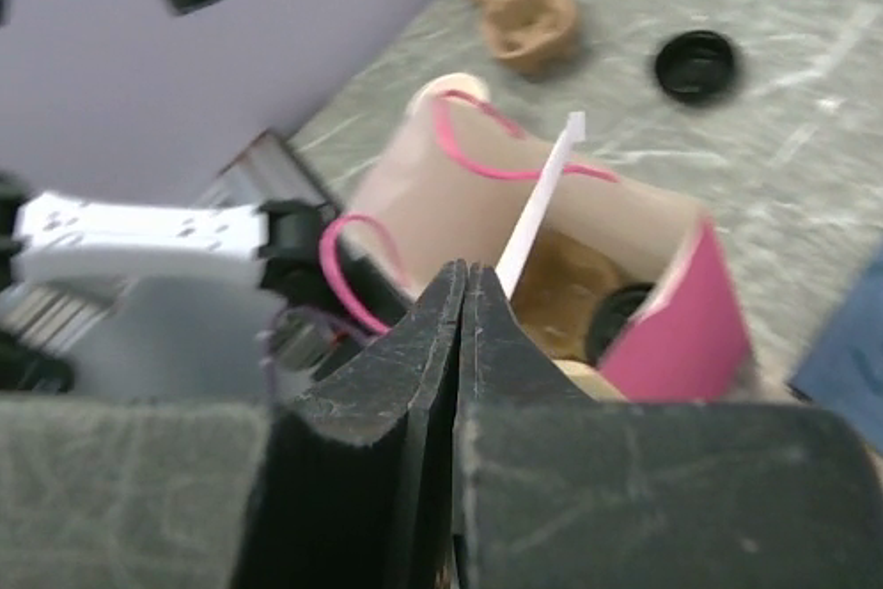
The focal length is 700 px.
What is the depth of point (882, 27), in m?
0.67
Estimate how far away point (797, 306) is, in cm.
58.7
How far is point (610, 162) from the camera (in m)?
0.72
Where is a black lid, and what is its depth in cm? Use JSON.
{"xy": [697, 62], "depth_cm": 73.2}
